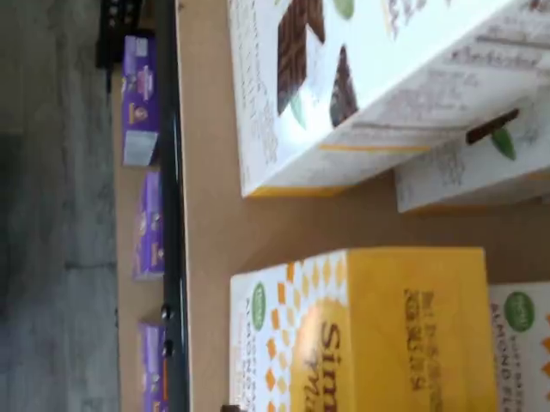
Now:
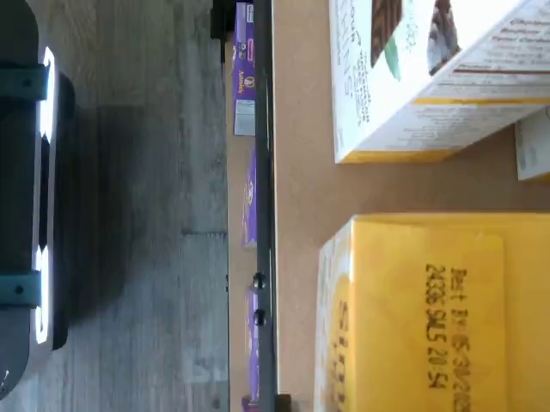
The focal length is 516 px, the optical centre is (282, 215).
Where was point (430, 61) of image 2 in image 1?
[332, 116]
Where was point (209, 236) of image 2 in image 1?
[95, 269]
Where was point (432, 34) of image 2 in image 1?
[334, 95]
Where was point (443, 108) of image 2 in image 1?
[341, 153]
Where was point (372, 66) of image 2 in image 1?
[279, 114]
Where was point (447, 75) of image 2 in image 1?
[347, 128]
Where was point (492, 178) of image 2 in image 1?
[377, 209]
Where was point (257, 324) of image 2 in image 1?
[165, 355]
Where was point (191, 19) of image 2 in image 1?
[74, 46]
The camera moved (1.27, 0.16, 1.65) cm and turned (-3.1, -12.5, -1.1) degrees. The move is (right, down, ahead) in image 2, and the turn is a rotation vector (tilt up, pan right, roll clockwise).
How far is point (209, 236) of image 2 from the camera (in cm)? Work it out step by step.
Match in image 1: (95, 269)
Lens distortion: small
Without the rotation = (95, 269) rotated by (3.1, 12.5, 1.1) degrees = (215, 236)
Parallax in x = 215 − 209 = 6 px, too small to triangulate
Depth by eye ≈ 98.3 cm
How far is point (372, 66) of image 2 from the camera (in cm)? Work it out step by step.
Match in image 1: (279, 114)
Lens distortion: small
Without the rotation = (279, 114) rotated by (3.1, 12.5, 1.1) degrees = (396, 83)
Parallax in x = 396 − 372 = 24 px
Pixels from centre = 396 − 282 = 114 px
Depth = (focal length × move right − pixels from centre × move ahead) / parallax = (516 × 1.27 − 114 × 1.65) / 24 = (655.32 − 188.1) / 24 = 467.22 / 24 = 19.5 cm
